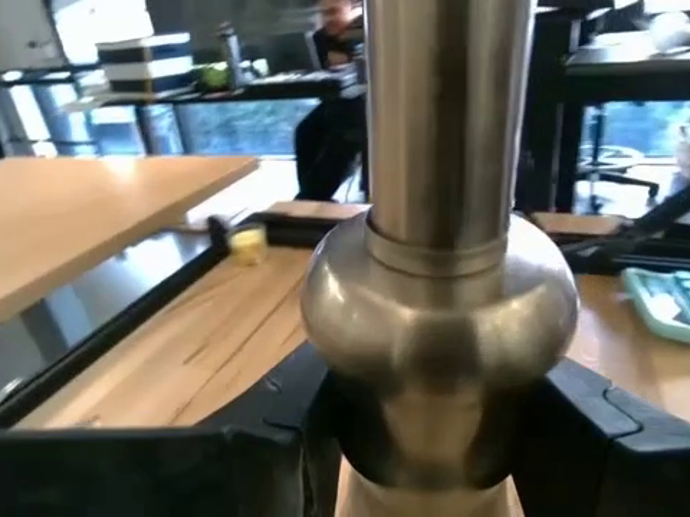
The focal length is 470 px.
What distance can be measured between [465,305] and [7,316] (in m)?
0.560

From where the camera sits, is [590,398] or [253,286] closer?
[590,398]

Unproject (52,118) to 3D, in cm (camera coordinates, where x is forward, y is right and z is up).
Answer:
(326.0, -199.8, 95.9)

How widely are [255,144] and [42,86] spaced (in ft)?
4.726

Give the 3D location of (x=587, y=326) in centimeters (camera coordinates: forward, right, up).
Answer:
(46.9, 25.2, -7.1)

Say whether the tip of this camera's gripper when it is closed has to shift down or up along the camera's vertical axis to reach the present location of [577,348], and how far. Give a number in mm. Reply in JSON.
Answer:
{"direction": "down", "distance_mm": 68}

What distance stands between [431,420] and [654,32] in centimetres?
93.5

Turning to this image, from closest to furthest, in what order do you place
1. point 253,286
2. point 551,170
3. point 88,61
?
point 253,286 < point 551,170 < point 88,61

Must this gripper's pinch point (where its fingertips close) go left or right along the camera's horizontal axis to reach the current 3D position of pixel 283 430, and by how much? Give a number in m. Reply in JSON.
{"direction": "left", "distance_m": 0.023}

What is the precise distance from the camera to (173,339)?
1.767ft

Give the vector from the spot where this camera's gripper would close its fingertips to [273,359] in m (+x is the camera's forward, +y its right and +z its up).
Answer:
(0.379, -0.089, -0.086)

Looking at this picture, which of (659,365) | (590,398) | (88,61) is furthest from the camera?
(88,61)

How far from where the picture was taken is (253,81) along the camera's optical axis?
1936mm

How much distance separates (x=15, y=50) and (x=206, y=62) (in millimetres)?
1887

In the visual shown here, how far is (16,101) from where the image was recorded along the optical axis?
10.695ft

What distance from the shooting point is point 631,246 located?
0.553 m

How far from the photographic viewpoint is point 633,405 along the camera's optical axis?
0.208 ft

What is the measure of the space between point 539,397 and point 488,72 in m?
0.049

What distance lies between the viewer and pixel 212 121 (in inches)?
128.89

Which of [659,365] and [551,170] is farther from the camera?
[551,170]

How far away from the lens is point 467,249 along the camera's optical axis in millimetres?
61

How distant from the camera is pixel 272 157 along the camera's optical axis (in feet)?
10.759

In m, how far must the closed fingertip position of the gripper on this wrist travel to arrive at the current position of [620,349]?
0.415

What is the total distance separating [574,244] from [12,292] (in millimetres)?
644

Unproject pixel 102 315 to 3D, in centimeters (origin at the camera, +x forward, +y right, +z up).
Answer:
(56.6, -28.9, -6.8)

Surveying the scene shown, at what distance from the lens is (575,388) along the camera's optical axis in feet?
0.224
